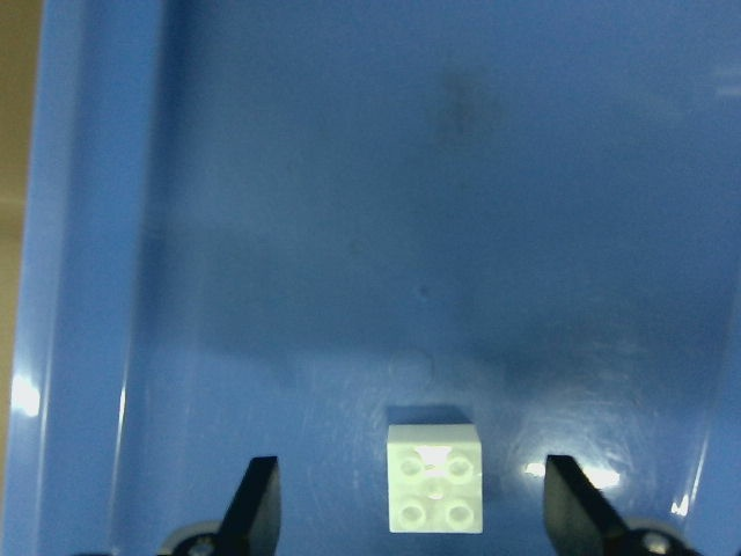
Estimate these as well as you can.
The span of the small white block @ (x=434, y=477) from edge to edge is 3.3 centimeters.
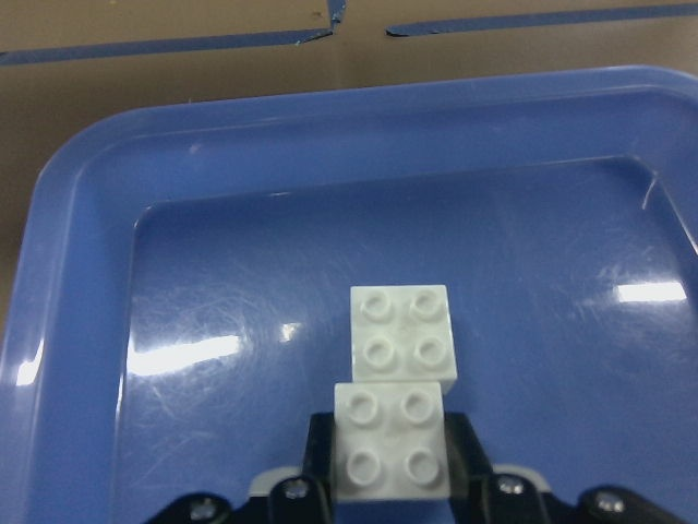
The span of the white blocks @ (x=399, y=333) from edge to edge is 3.2 centimeters.
